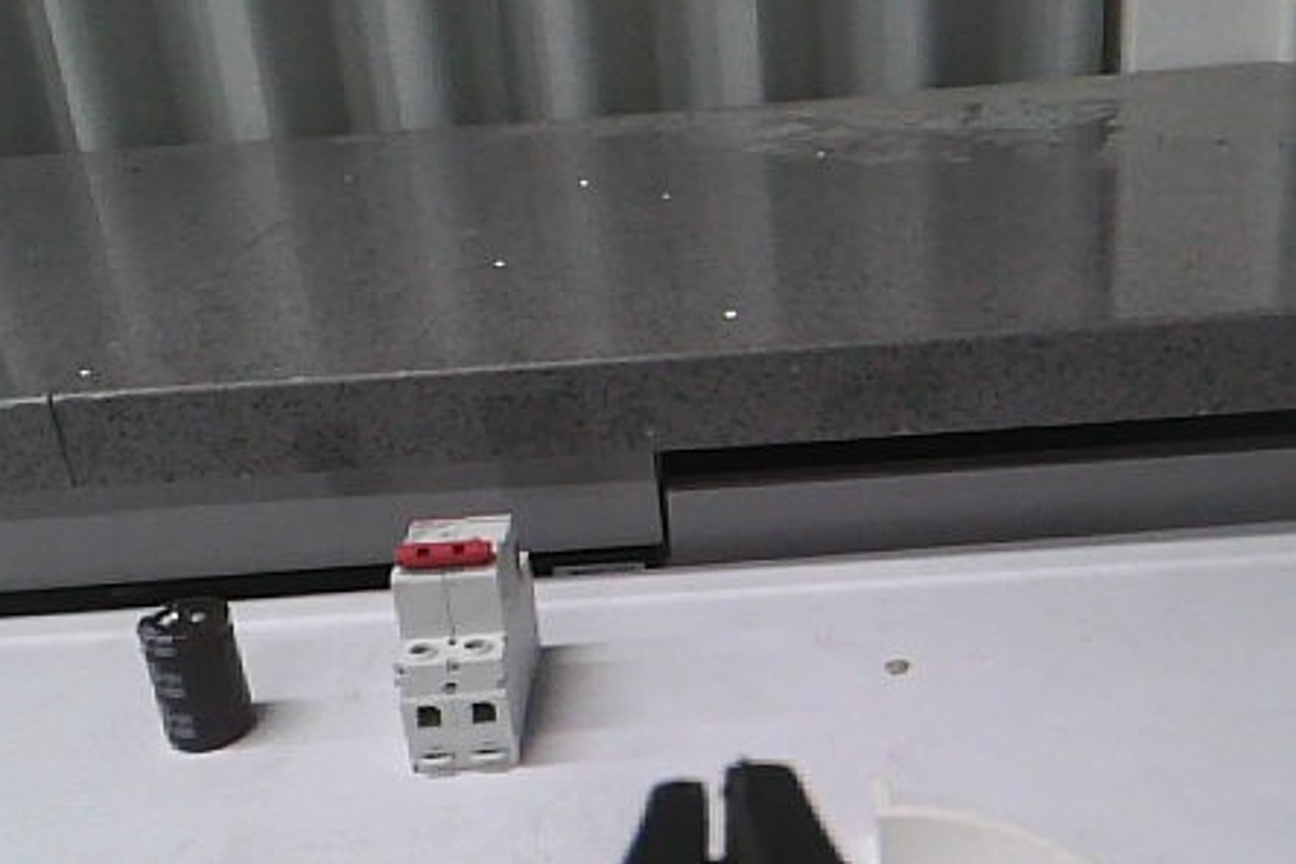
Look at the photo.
In this image, the depth of the black cylinder is roughly 0.487m.
The longest side of the black cylinder is approximately 0.054m.
